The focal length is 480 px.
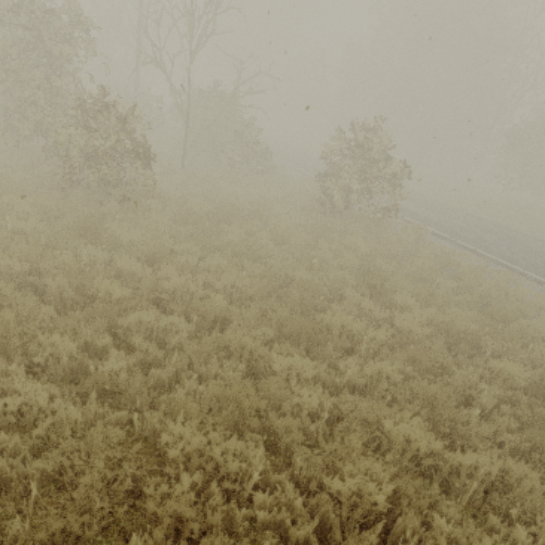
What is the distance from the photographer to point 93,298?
24.3 ft

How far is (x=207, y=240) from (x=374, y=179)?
27.3ft

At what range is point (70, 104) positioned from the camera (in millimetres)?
14732

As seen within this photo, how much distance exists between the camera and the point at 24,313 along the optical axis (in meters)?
5.43

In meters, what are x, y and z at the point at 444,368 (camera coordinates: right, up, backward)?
(2.81, -1.62, -7.79)

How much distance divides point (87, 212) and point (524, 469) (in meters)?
10.1

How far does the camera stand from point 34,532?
11.6 ft

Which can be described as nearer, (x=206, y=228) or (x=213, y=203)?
(x=206, y=228)

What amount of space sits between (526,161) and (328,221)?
60.0ft

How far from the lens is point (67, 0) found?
534 inches

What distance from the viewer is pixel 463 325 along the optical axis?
28.4ft

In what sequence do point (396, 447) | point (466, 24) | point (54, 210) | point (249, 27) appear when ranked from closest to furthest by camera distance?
1. point (396, 447)
2. point (54, 210)
3. point (466, 24)
4. point (249, 27)

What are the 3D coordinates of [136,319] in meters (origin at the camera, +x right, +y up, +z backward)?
(-1.86, -0.67, -6.39)

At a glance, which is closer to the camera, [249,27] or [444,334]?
[444,334]

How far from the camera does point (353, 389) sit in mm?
6617

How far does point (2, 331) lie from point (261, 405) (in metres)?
3.13

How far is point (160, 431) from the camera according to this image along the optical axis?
4.76m

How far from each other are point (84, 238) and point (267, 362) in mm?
6052

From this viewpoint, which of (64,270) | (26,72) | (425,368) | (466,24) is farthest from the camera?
(466,24)

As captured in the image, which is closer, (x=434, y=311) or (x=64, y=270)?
(x=64, y=270)
